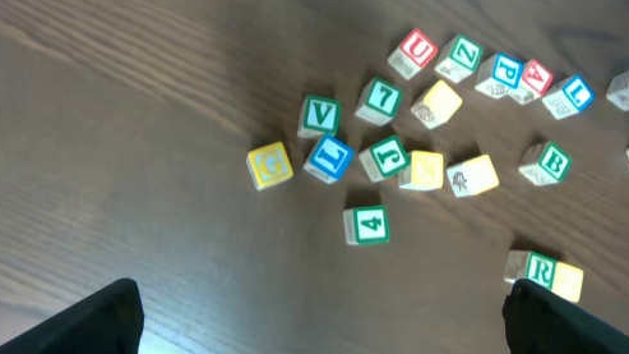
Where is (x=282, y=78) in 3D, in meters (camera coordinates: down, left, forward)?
(-0.092, 0.030, 0.383)

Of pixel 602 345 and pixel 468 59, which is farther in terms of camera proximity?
pixel 468 59

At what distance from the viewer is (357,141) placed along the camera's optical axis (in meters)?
0.390

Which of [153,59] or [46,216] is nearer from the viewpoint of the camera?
[46,216]

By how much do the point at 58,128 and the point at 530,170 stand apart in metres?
0.431

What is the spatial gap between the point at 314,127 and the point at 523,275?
0.757 ft

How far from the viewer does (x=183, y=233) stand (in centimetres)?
34.8

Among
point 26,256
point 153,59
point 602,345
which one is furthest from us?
point 153,59

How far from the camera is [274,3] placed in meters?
0.392

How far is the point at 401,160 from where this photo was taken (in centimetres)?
36.3

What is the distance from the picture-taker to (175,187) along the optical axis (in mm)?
352

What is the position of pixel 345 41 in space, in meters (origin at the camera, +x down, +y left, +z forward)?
(-0.133, -0.030, 0.401)

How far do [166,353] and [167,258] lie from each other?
0.240ft

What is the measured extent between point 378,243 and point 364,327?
0.074 m

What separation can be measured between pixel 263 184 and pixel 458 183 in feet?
0.605

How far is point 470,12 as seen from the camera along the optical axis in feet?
1.427

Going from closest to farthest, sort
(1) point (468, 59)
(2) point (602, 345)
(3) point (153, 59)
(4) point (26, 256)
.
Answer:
(2) point (602, 345) < (4) point (26, 256) < (3) point (153, 59) < (1) point (468, 59)

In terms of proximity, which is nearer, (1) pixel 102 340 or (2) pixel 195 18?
(1) pixel 102 340

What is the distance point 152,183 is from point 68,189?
64mm

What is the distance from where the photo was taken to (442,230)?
39.5 cm

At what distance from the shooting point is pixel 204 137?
362mm

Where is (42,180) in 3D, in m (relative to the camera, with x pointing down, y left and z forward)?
(0.003, 0.217, 0.332)

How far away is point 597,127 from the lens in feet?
1.471
